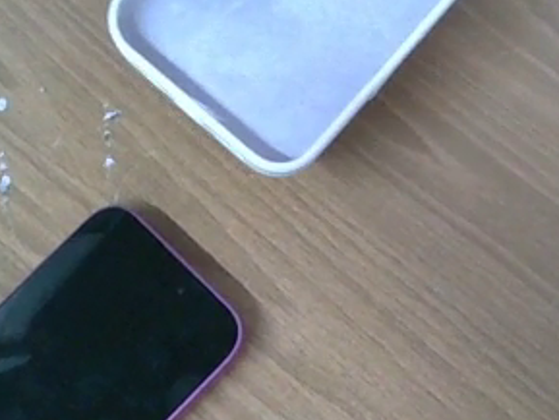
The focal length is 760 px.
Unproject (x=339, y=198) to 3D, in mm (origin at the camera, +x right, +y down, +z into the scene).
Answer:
(21, -4, 257)

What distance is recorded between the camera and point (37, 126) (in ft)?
0.939

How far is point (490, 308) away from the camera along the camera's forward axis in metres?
0.235

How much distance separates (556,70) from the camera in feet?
0.858

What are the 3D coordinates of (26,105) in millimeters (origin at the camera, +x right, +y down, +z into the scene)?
(-94, -38, 290)

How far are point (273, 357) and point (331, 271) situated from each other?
34 millimetres

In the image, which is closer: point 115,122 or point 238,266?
point 238,266

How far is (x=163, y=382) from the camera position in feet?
0.768

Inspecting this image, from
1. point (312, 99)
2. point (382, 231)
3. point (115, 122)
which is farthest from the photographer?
point (115, 122)

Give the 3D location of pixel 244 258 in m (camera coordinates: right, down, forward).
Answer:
(-0.011, 0.016, 0.255)

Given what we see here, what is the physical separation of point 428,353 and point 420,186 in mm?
56

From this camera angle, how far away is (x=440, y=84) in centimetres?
26.7

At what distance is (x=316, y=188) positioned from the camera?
26.0 centimetres

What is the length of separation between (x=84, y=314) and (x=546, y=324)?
0.148 meters

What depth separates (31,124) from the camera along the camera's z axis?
0.287 metres

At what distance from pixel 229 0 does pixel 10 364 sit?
134 mm

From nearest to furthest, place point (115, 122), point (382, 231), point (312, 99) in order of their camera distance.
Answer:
point (312, 99)
point (382, 231)
point (115, 122)

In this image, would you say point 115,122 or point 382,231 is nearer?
point 382,231

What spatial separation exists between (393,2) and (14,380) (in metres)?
0.168

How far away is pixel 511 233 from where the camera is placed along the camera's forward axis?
243mm

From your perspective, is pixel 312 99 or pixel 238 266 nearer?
pixel 312 99

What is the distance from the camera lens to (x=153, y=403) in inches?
9.15

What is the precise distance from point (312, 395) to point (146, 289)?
64mm
